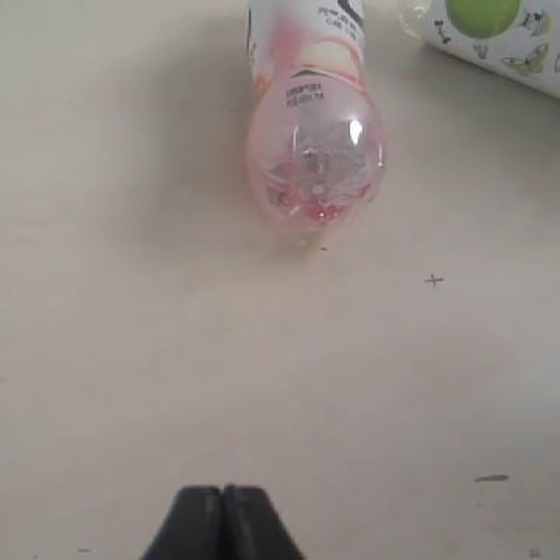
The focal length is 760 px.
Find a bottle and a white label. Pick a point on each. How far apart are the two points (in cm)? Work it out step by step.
Bottle: pixel (315, 133), depth: about 34.2 cm
White label: pixel (315, 35), depth: about 38.2 cm
Offset across the image: about 5.9 cm
Depth offset = 38.2 - 34.2 = 4.0 cm
Distance = sqrt(offset across the image^2 + depth offset^2) = sqrt(5.9^2 + 4.0^2) = 7.1 cm
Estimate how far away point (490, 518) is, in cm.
29.9
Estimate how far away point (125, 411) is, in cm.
31.6
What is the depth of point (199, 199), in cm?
39.5
